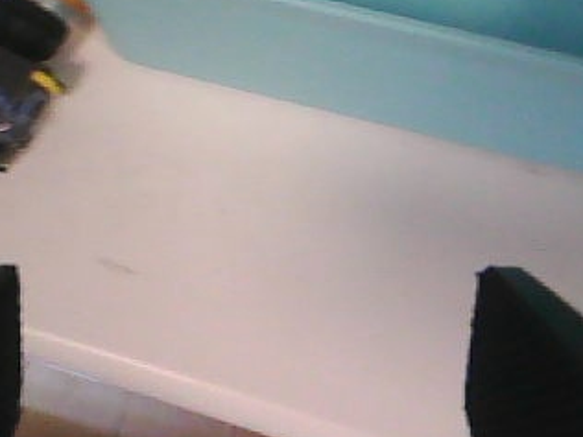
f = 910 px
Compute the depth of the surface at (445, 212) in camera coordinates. About 34.8 centimeters
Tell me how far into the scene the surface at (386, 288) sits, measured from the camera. About 34.1 centimeters
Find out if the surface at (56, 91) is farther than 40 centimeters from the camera No
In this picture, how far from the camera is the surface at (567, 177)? About 35.3 centimeters
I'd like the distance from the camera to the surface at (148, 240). About 33.9 centimeters
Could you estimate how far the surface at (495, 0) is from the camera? About 36.9 centimeters
